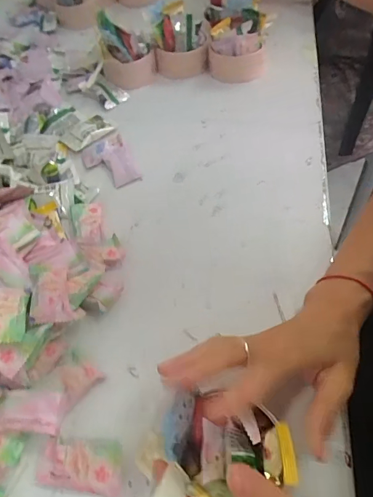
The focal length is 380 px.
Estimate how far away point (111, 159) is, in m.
0.482
